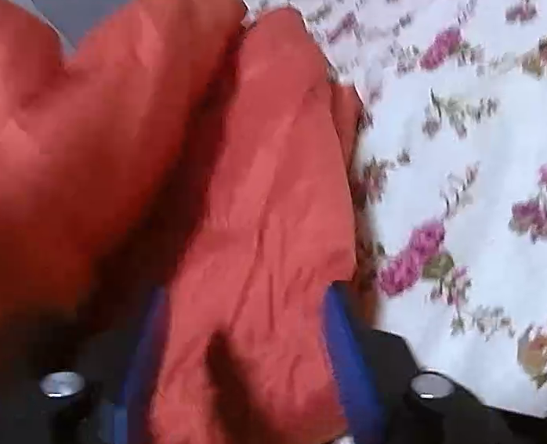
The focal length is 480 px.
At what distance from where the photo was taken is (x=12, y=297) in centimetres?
13.6

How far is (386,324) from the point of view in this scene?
0.166 meters

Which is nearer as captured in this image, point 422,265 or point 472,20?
point 422,265

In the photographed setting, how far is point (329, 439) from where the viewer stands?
0.482 feet

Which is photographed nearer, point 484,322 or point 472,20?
point 484,322

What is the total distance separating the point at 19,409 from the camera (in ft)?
0.218

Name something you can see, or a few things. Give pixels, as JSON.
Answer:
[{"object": "jacket", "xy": [114, 154]}]

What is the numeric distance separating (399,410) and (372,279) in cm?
10.8

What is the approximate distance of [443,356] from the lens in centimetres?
14.2

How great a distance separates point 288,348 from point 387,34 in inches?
8.39

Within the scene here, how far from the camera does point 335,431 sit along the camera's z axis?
14.2 cm

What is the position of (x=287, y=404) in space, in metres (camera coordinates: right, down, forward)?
(0.005, 0.054, 0.135)

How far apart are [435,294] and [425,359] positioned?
2.4cm

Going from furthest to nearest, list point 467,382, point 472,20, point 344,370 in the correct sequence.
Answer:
point 472,20, point 467,382, point 344,370

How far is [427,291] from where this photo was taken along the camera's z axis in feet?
0.530

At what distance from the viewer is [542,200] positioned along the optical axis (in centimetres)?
14.5

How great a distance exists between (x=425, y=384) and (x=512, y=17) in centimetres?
19.9

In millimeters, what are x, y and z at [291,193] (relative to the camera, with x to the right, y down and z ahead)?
(6, -10, 167)
